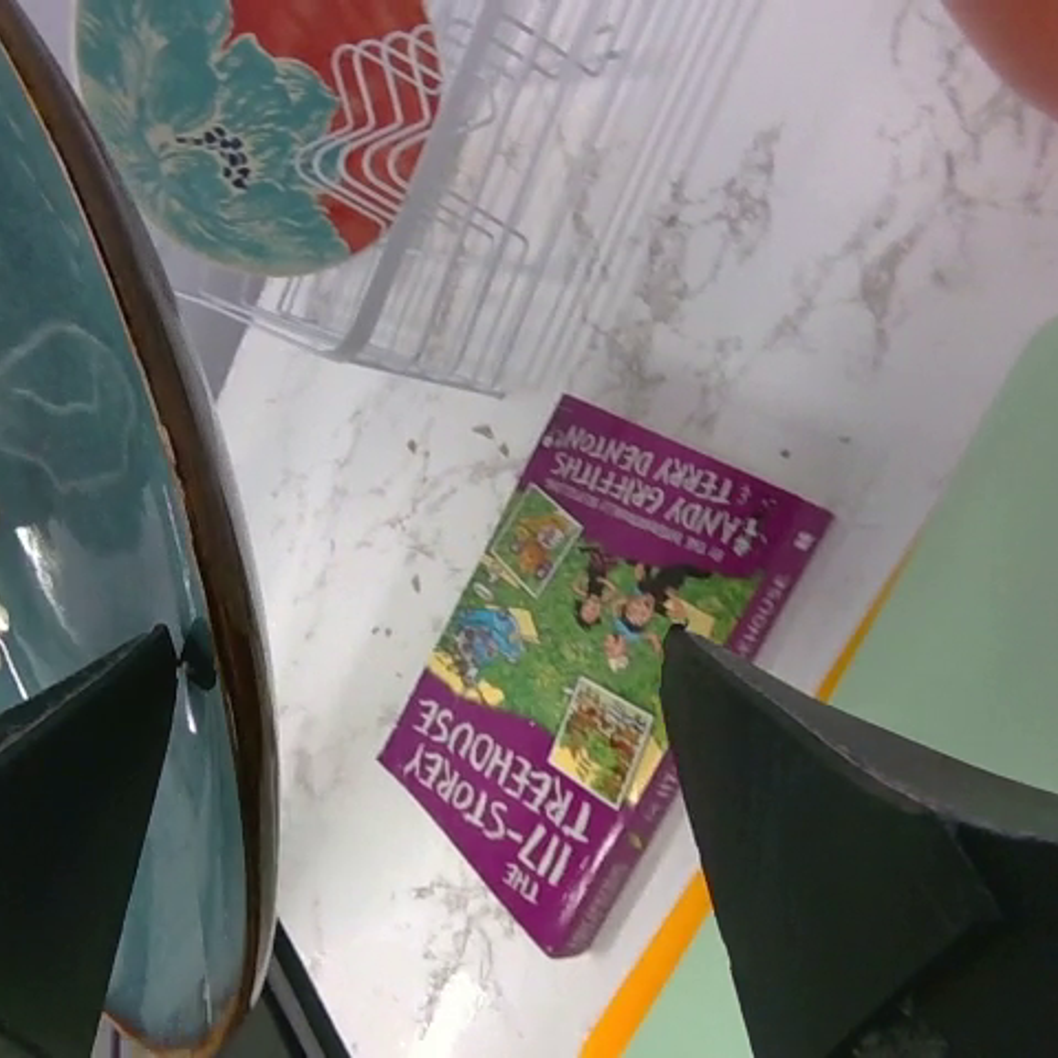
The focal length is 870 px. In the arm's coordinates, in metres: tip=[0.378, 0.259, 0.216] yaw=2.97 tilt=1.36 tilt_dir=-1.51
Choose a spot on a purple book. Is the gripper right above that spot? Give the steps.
Purple book: at (527, 739)
Where the gripper would land: (878, 755)
Error right in the image ≈ -0.130 m
Error up in the image ≈ 0.019 m
Image right, in the arm's axes = (cos(yaw), sin(yaw)) = (cos(2.97), sin(2.97)) = (-0.985, 0.171)
Image up, in the arm's axes = (-sin(yaw), cos(yaw)) = (-0.171, -0.985)
Move = error right × image right + error up × image up = -0.130 × (-0.985, 0.171) + 0.019 × (-0.171, -0.985) = (0.125, -0.041) m
Target = tip + move = (0.378, 0.259) + (0.125, -0.041) = (0.503, 0.218) m
Length of the move = √(0.125² + (-0.041)²) = 0.132 m
Lined up (within 0.02 m)? 0.132 ≥ 0.02, so no
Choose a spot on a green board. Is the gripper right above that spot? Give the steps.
Green board: at (1017, 583)
Where the gripper would land: (878, 755)
Error right in the image ≈ 0.051 m
Error up in the image ≈ 0.043 m
Image right, in the arm's axes = (cos(yaw), sin(yaw)) = (cos(2.97), sin(2.97)) = (-0.985, 0.171)
Image up, in the arm's axes = (-sin(yaw), cos(yaw)) = (-0.171, -0.985)
Move = error right × image right + error up × image up = 0.051 × (-0.985, 0.171) + 0.043 × (-0.171, -0.985) = (-0.058, -0.034) m
Target = tip + move = (0.378, 0.259) + (-0.058, -0.034) = (0.320, 0.225) m
Length of the move = √((-0.058)² + (-0.034)²) = 0.067 m
Lined up (within 0.02 m)? 0.067 ≥ 0.02, so no
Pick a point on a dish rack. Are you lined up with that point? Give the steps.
Dish rack: at (556, 115)
Where the gripper would land: (878, 755)
Error right in the image ≈ -0.099 m
Error up in the image ≈ 0.358 m
Image right, in the arm's axes = (cos(yaw), sin(yaw)) = (cos(2.97), sin(2.97)) = (-0.985, 0.171)
Image up, in the arm's axes = (-sin(yaw), cos(yaw)) = (-0.171, -0.985)
Move = error right × image right + error up × image up = -0.099 × (-0.985, 0.171) + 0.358 × (-0.171, -0.985) = (0.036, -0.370) m
Target = tip + move = (0.378, 0.259) + (0.036, -0.370) = (0.414, -0.111) m
Length of the move = √(0.036² + (-0.370)²) = 0.372 m
Lined up (within 0.02 m)? 0.372 ≥ 0.02, so no
